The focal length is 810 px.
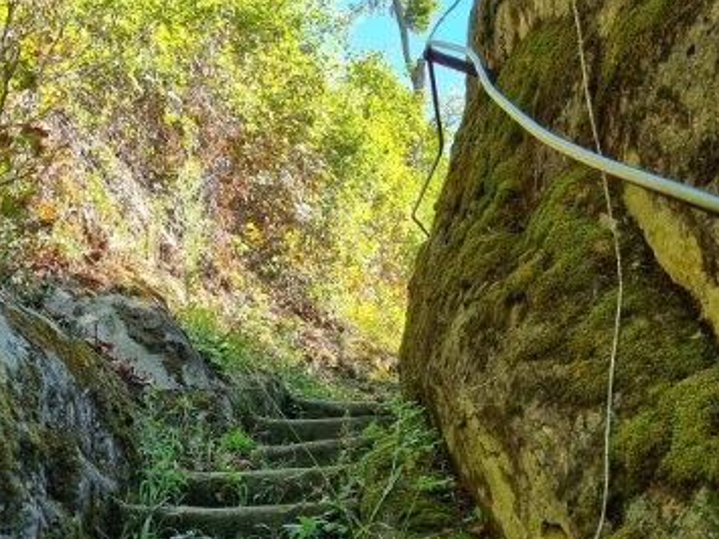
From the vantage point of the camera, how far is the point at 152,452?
4.09 metres

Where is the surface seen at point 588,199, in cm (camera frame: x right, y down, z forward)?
(76, -23, 270)

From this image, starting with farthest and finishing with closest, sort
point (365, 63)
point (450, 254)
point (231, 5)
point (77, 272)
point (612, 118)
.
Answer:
1. point (365, 63)
2. point (231, 5)
3. point (77, 272)
4. point (450, 254)
5. point (612, 118)

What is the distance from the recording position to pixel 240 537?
11.0ft

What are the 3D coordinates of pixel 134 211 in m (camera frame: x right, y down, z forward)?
(-2.00, -0.51, 7.22)

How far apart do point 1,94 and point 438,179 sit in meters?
11.7

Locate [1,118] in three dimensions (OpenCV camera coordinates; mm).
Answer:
(-1960, -820, 4440)

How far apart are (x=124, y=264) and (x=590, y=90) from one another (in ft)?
15.0

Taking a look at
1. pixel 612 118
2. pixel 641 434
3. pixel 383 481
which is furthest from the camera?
pixel 383 481

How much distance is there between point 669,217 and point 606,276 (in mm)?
269

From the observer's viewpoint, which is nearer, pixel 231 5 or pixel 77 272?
pixel 77 272

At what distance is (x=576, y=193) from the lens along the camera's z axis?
277 centimetres

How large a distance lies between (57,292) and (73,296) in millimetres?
152

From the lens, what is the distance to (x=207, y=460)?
14.6 ft

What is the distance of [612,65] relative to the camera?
8.34ft

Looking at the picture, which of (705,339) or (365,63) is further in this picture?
(365,63)

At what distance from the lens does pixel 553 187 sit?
2.93m

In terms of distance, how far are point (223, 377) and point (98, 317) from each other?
1028 millimetres

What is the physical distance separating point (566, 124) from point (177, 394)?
9.87ft

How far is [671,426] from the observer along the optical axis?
186 centimetres

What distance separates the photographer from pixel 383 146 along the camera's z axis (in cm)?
1221

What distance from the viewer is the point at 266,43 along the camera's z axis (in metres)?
10.9

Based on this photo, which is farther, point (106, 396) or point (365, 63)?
point (365, 63)
